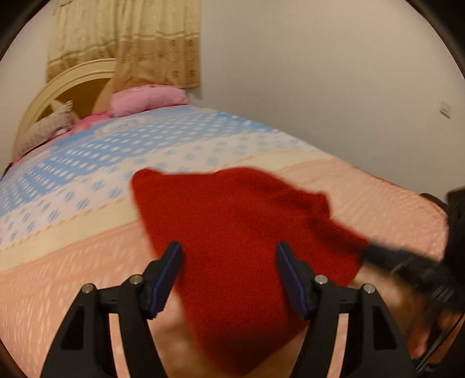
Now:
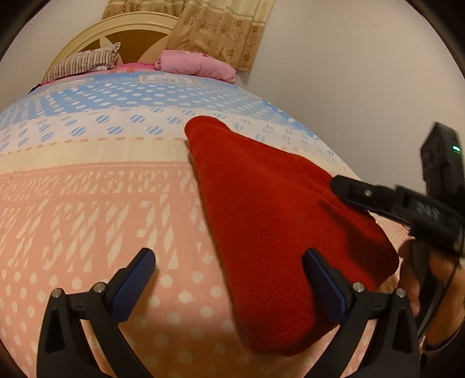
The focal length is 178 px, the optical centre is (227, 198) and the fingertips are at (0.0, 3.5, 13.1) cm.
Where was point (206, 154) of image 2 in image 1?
[149, 210]
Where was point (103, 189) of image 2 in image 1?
[86, 265]
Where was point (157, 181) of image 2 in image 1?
[124, 245]
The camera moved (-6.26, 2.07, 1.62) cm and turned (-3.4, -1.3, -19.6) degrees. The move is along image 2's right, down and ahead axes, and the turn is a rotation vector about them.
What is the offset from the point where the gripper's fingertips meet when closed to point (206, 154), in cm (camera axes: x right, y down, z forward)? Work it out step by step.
Match in image 1: (149, 210)
Lens distortion: too large to triangulate
Depth ≈ 18.3 cm
Right of the camera ≈ -2.2 cm
Down from the camera ≈ -4.7 cm
From the fingertips = (right, down, depth) - fingertips = (-2.2, -4.7, 18.3) - (0.0, 3.5, 13.1) = (-2.2, -8.2, 5.2) cm
Between the fingers? no
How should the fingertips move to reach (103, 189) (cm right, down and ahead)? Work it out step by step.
Match in image 1: (86, 265)
Lens distortion: too large to triangulate
Depth ≈ 15.1 cm
Right of the camera ≈ -12.8 cm
Down from the camera ≈ -1.0 cm
From the fingertips = (right, down, depth) - fingertips = (-12.8, -1.0, 15.1) - (0.0, 3.5, 13.1) = (-12.8, -4.5, 2.0) cm
Between the fingers? no
